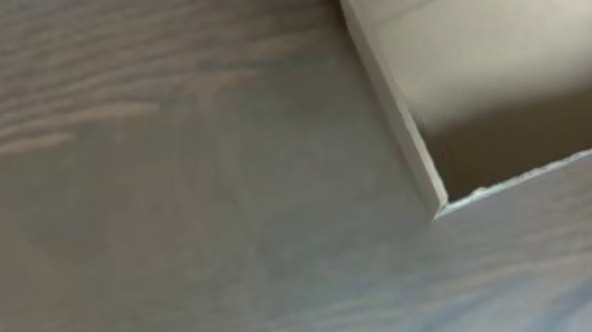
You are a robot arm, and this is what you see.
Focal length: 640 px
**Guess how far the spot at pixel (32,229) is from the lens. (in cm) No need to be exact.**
Approximately 43 centimetres

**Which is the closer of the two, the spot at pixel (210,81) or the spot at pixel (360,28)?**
The spot at pixel (360,28)

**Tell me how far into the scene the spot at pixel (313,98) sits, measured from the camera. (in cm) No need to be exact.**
Approximately 42 centimetres

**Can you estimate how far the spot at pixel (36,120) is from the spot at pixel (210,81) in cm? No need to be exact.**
Approximately 12 centimetres

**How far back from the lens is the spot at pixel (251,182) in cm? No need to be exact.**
Approximately 41 centimetres

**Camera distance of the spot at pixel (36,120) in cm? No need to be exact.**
Approximately 45 centimetres

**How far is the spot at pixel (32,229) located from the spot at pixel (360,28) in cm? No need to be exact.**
Approximately 26 centimetres

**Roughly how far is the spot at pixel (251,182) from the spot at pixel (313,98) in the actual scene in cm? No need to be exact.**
Approximately 7 centimetres

